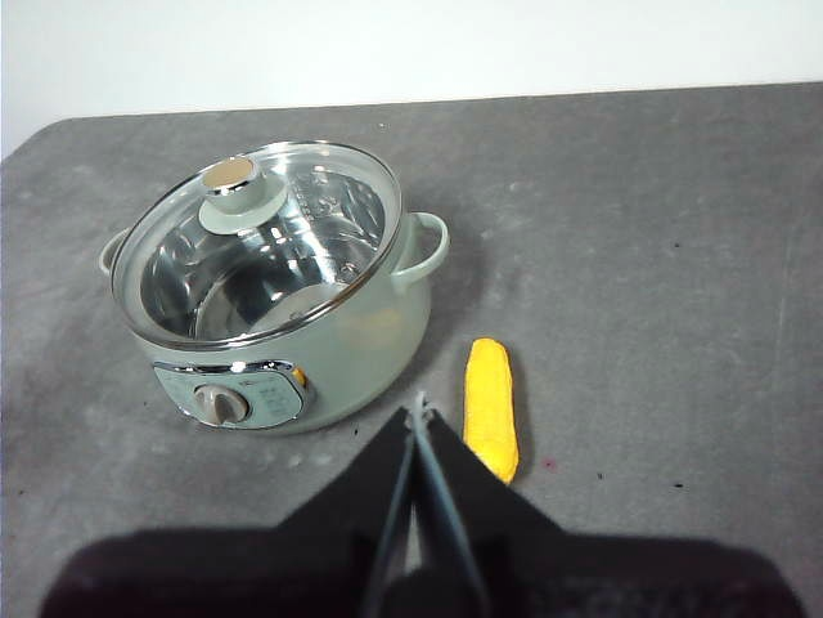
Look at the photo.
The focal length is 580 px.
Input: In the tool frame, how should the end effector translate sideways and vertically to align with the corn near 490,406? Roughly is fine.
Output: 5 cm right, then 15 cm down
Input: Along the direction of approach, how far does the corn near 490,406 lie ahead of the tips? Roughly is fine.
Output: 27 cm
